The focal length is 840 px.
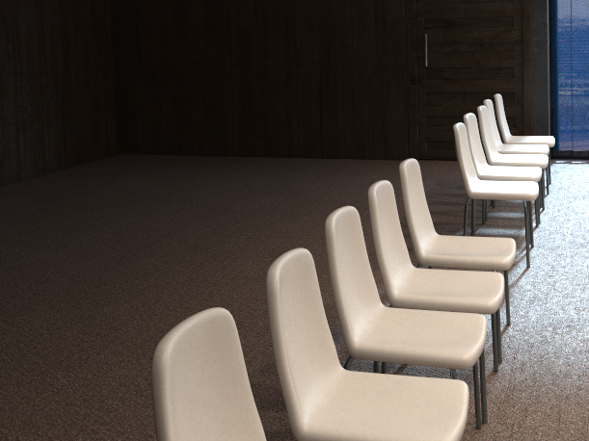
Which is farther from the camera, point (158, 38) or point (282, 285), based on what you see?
point (158, 38)

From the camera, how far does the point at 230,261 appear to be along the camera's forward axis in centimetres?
593

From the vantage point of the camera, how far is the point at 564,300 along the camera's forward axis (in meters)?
4.85

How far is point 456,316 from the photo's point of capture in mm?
3289

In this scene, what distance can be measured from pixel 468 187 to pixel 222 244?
1.92 metres

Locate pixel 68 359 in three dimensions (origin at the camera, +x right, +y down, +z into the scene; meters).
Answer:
(-1.09, 0.66, 4.34)

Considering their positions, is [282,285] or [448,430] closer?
[448,430]

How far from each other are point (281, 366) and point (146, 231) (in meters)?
4.59

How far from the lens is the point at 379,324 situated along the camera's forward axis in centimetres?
329

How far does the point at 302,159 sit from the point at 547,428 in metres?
7.00

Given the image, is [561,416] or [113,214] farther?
[113,214]

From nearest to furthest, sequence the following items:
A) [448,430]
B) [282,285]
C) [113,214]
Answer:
[448,430]
[282,285]
[113,214]

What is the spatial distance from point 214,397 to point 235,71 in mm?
8456

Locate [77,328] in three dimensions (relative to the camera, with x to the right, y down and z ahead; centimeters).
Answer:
(-116, 56, 476)

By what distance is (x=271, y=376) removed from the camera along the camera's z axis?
404 centimetres

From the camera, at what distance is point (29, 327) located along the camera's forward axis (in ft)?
15.8

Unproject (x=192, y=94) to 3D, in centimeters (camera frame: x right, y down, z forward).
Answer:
(-129, -158, 1060)

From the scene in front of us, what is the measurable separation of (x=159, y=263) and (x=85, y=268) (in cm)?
49

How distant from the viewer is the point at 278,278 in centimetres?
247

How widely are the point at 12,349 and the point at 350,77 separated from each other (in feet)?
20.2

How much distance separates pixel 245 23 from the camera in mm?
10133

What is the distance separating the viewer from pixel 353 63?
32.1ft

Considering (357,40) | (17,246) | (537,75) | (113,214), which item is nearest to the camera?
(17,246)
